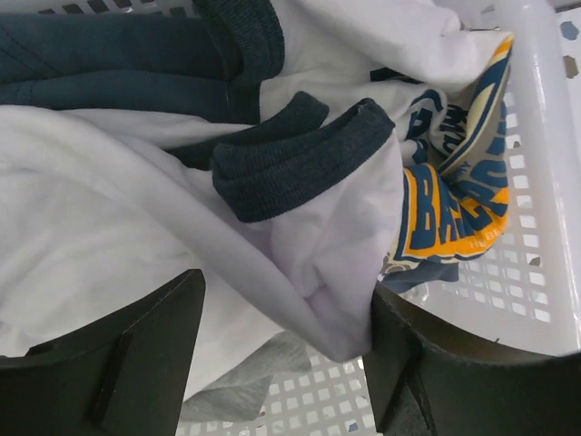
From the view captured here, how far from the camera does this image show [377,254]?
4.76 inches

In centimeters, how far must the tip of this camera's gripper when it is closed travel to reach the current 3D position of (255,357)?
8.3

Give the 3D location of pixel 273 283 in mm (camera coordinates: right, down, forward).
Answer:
(-7, 20, 115)

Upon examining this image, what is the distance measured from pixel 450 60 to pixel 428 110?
1.57 inches

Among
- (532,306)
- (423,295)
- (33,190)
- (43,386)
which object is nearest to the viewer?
(43,386)

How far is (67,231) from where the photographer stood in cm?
15.4

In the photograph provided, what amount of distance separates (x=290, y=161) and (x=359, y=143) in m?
0.030

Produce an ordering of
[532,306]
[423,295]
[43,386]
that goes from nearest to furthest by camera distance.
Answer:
[43,386], [532,306], [423,295]

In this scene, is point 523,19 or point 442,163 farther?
point 442,163

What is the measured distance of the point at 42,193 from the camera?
0.145 m

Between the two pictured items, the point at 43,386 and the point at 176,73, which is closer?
the point at 43,386

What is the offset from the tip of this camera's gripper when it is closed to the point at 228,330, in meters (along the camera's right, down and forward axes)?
(-0.029, 0.036, 0.046)

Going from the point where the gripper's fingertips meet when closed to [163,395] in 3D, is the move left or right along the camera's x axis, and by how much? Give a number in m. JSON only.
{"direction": "left", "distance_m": 0.031}

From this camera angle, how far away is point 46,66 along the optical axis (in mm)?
150

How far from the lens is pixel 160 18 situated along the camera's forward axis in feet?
0.536

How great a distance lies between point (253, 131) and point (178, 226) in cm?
5.5

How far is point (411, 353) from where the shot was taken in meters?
0.078

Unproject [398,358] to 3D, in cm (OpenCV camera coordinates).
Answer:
(2.5, 3.4, 8.7)

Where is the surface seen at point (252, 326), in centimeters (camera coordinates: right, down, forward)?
(-2.4, 5.9, 19.7)

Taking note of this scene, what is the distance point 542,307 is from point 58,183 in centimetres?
24.4

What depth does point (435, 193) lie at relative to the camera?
0.568 feet

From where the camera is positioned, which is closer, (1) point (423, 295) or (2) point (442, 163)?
(2) point (442, 163)

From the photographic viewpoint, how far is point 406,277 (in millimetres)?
217

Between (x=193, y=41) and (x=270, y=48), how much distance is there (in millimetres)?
51

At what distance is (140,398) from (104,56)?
0.469 ft

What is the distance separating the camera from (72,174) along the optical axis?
0.135 metres

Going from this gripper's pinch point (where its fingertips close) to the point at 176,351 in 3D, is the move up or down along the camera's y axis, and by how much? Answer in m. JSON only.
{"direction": "down", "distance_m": 0.018}
